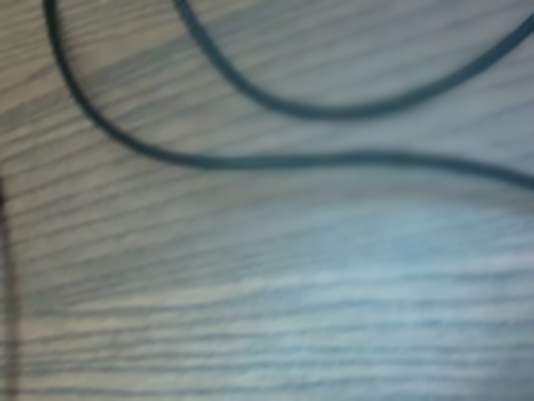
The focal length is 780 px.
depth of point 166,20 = 36.5 cm.
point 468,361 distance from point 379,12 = 14.4 cm.
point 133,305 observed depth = 33.8 cm.
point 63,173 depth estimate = 35.8 cm.
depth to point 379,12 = 35.0 cm.
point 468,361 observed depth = 31.4 cm.
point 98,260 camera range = 34.5 cm.
